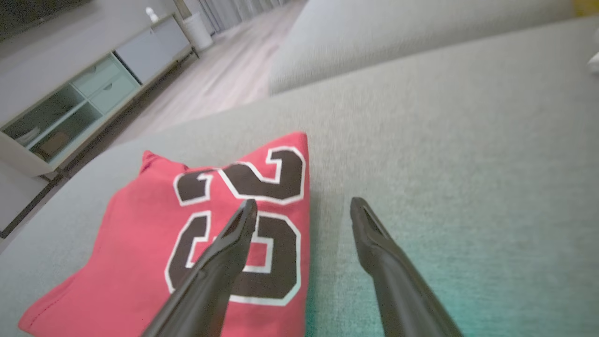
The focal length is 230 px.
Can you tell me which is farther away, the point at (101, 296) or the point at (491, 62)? The point at (491, 62).
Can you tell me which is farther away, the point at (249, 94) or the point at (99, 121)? The point at (99, 121).
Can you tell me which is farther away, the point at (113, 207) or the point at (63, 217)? The point at (63, 217).
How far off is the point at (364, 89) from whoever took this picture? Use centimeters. 24.6 centimetres.
